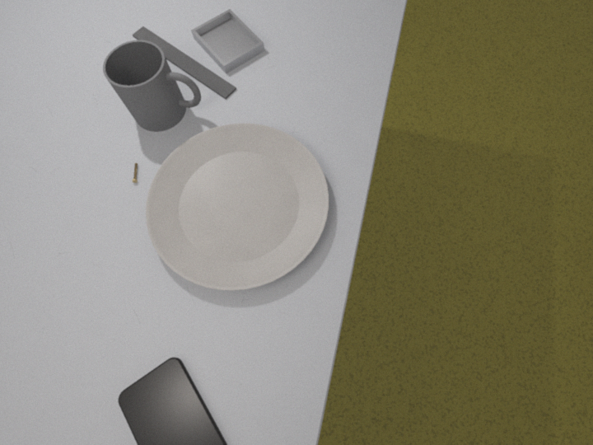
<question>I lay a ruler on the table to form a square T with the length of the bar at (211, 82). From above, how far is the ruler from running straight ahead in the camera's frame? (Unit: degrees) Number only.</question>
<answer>39</answer>
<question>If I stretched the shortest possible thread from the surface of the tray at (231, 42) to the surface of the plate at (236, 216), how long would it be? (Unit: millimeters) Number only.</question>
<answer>109</answer>
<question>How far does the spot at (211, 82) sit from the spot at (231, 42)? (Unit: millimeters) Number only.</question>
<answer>85</answer>
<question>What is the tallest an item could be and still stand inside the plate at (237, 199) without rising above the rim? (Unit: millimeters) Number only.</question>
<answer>14</answer>
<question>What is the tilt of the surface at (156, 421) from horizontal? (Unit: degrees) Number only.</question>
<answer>0</answer>
